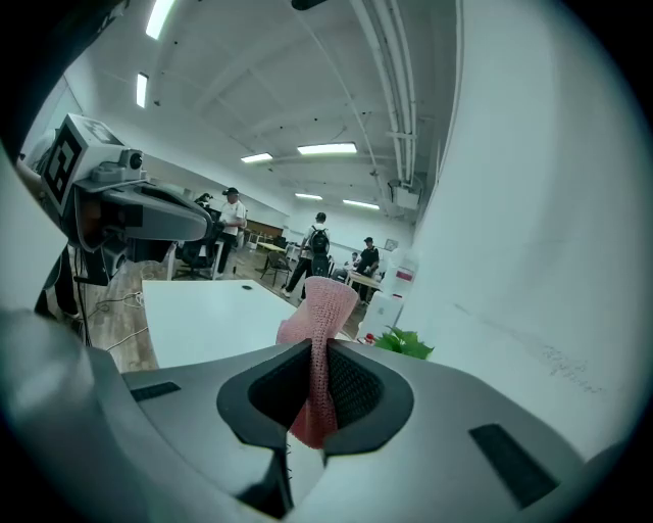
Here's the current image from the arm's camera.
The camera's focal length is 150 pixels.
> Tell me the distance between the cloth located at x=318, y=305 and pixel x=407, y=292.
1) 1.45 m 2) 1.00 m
1)
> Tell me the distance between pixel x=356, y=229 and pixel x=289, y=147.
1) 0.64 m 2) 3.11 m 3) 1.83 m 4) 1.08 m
2)
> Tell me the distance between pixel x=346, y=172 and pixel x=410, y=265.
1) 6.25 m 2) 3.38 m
2)
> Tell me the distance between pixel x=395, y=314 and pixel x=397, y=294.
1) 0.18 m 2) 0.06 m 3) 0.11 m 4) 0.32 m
1)
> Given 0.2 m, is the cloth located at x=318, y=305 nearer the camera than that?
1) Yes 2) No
1)
